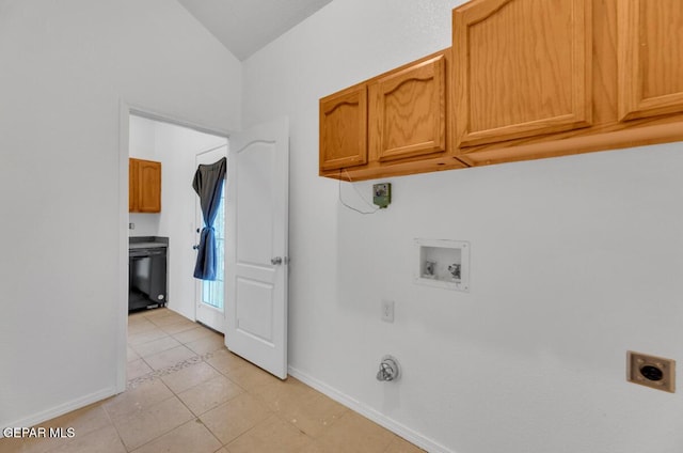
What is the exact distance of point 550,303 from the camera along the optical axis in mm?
1239

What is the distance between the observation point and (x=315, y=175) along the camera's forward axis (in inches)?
84.8

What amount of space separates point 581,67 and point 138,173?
4816 millimetres

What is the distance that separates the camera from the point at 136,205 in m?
4.03

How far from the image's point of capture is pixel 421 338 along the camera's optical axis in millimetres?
1623

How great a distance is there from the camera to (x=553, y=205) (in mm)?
1233

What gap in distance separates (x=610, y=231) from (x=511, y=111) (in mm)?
622

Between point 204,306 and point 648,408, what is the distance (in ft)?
11.9

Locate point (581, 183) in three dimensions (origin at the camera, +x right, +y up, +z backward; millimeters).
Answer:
(988, 178, -1175)

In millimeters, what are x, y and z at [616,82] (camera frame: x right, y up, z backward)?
(832, 435, -863)

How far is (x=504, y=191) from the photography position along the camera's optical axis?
1353 mm

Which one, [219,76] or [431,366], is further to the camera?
[219,76]

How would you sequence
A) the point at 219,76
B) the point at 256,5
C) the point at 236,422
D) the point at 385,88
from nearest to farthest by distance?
the point at 385,88, the point at 236,422, the point at 256,5, the point at 219,76

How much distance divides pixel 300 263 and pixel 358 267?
0.57m

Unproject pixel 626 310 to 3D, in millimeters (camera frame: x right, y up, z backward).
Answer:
(1091, -320, -1089)

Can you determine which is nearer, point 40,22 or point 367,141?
point 367,141

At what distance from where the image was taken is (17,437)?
167cm

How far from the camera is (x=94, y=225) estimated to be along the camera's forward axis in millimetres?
2033

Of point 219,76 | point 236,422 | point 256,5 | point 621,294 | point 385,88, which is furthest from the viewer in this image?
point 219,76

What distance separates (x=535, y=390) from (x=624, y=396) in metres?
0.30

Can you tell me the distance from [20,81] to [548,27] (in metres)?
2.81

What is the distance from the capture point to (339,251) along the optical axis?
2.01 m

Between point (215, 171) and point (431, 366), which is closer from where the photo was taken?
point (431, 366)
